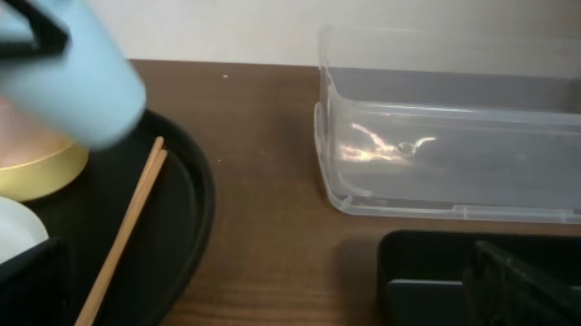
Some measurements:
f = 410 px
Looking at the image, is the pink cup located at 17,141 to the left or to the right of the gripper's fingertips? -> Left.
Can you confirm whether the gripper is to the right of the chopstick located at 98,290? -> Yes.
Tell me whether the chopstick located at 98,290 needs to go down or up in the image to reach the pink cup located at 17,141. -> Up.
